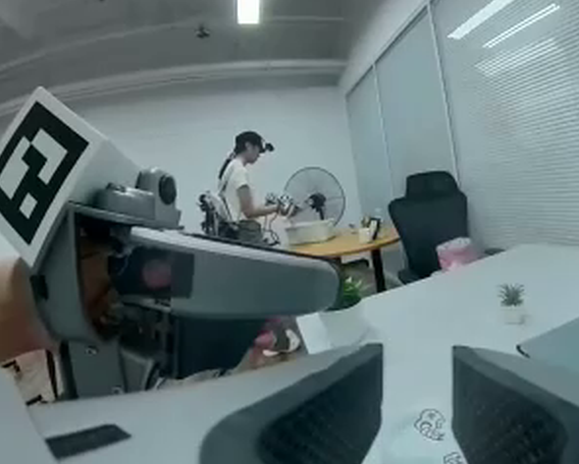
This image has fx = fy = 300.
What is the distance between the camera and pixel (513, 211)? Answer: 121.3 centimeters
Report the depth value at pixel (497, 36). Answer: 104.6 centimeters
Is the pouch seen at (426, 451) or pixel (528, 69) the nearer one? Answer: the pouch seen at (426, 451)
